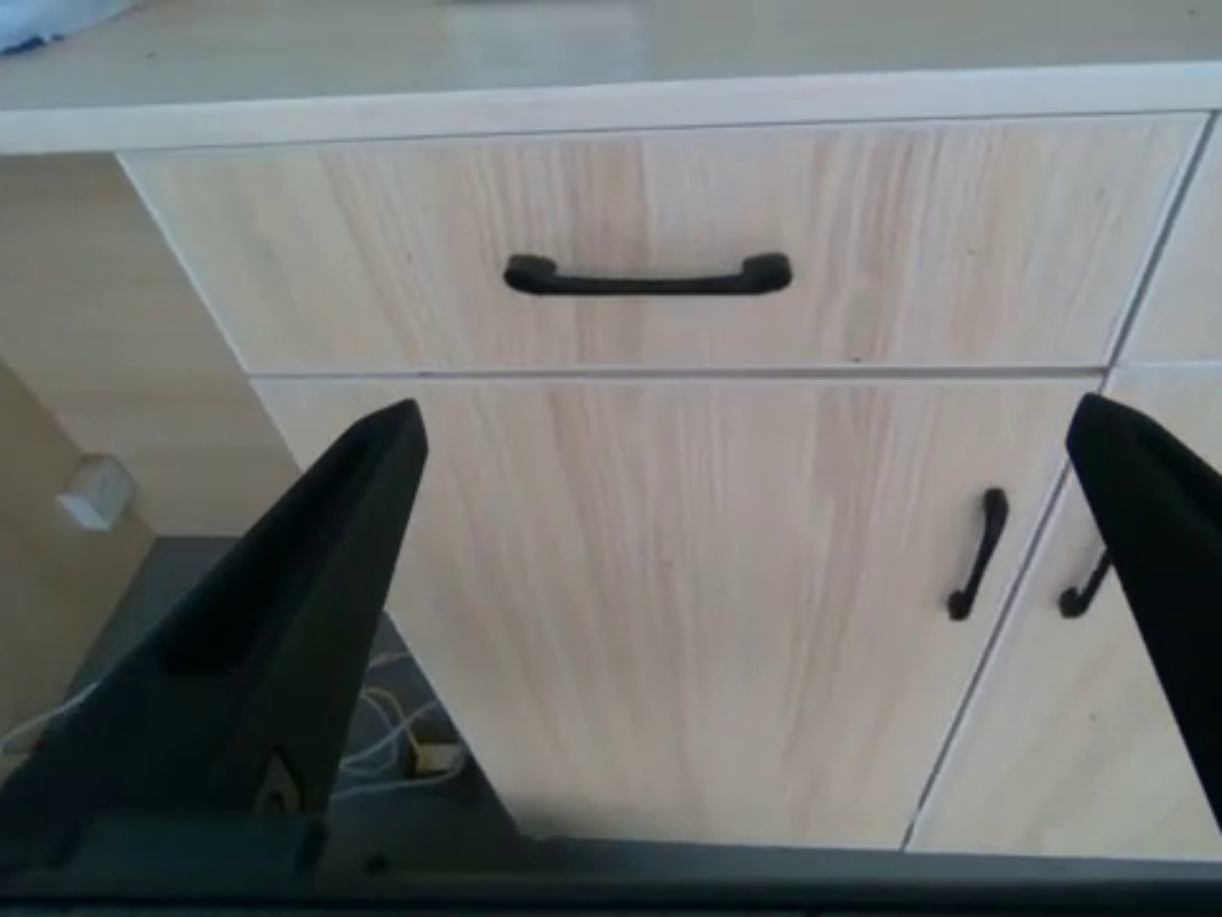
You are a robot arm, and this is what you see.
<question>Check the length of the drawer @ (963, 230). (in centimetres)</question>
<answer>42.8 cm.</answer>
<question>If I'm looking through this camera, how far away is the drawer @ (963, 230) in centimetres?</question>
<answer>35.7 cm.</answer>
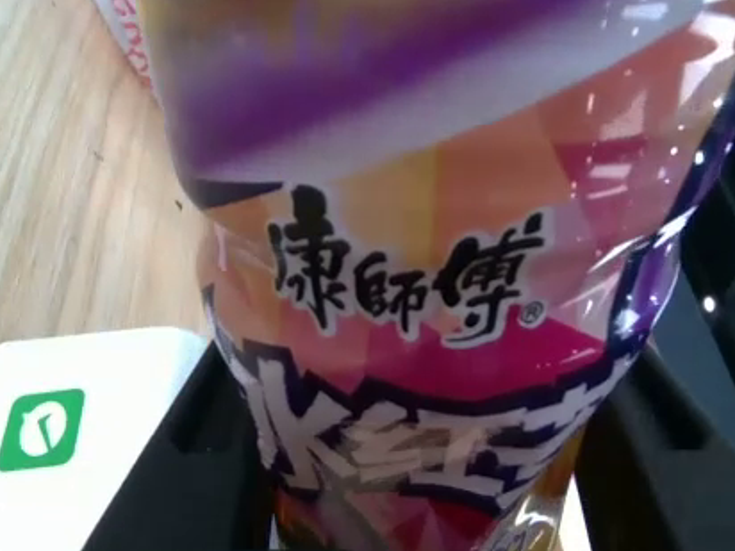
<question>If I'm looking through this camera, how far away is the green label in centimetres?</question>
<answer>12.0 cm.</answer>
